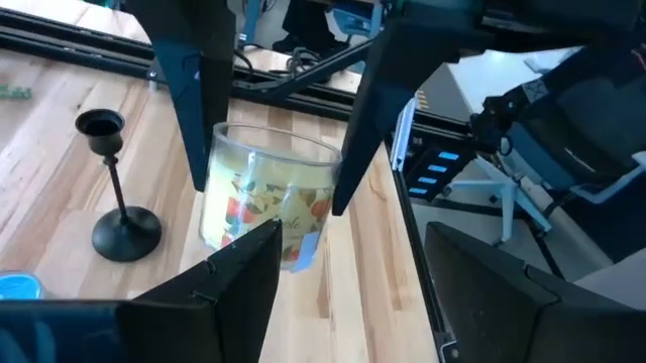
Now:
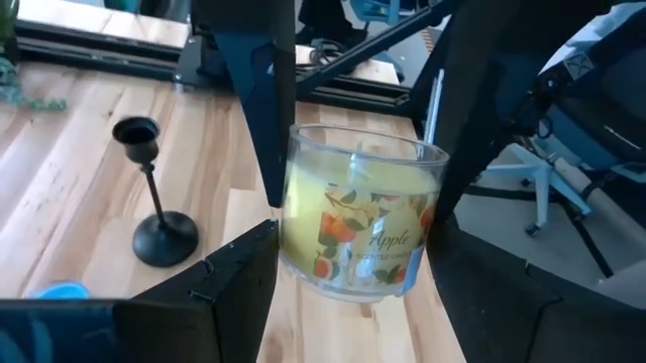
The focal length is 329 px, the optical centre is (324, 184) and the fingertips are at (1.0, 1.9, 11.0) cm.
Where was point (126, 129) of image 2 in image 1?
[90, 121]
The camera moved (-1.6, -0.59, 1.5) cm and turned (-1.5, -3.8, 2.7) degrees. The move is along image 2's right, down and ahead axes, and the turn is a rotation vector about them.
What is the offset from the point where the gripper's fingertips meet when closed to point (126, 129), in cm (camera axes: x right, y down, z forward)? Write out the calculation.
Match in image 1: (90, 121)
Lens distortion: small
With the camera's turn undone = (90, 121) rotated by (1.5, 3.8, -2.7) degrees = (118, 125)
Disparity in x = 118 - 126 = -8 px, too small to triangulate
Depth by eye ~ 25.0 cm
Right of the camera ~ -15.2 cm
Down from the camera ~ -4.2 cm
Offset = (right, down, depth) - fingertips = (-15.2, -4.2, 25.0) - (1.0, 1.9, 11.0) = (-16.2, -6.1, 14.0) cm
Would closing now pinch that exact spot? no
